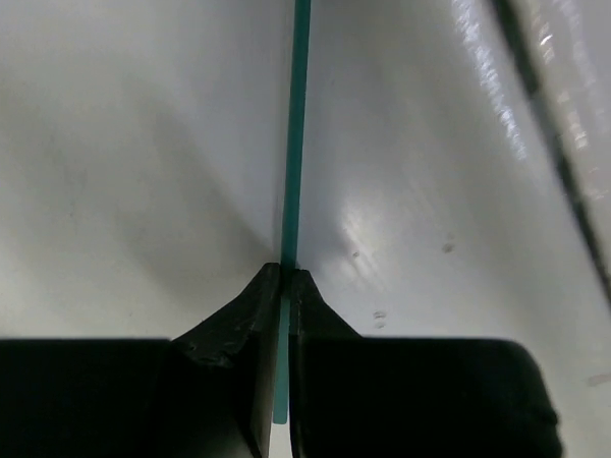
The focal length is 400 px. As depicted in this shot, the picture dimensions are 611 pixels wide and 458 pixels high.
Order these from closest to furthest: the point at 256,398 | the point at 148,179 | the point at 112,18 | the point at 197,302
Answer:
the point at 256,398, the point at 112,18, the point at 148,179, the point at 197,302

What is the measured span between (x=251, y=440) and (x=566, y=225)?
0.464ft

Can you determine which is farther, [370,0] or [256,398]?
[370,0]

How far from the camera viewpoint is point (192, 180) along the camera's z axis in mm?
139

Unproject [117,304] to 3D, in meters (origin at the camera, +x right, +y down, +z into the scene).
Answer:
(-0.075, 0.030, 0.159)

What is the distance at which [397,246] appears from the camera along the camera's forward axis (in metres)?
0.153

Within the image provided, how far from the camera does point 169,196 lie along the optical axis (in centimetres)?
14.1

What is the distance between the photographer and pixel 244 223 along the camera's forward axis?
0.481 feet

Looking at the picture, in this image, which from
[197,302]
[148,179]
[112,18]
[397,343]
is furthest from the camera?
[197,302]

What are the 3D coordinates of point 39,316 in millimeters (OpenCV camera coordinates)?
(-108, 35, 160)

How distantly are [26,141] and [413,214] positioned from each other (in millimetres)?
136

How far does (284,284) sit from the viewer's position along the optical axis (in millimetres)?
148

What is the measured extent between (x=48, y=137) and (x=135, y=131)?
30 millimetres

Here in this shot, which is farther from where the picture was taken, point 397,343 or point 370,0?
point 370,0

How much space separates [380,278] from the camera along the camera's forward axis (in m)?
0.158

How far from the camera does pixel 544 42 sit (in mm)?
123

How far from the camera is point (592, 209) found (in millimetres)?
147

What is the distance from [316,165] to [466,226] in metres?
0.062

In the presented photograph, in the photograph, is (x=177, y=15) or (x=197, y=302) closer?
(x=177, y=15)

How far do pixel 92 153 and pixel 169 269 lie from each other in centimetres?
5.0

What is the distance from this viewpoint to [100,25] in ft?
0.390

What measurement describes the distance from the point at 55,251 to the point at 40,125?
4.7 centimetres

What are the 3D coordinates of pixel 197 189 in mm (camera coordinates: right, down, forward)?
(-38, -14, 141)
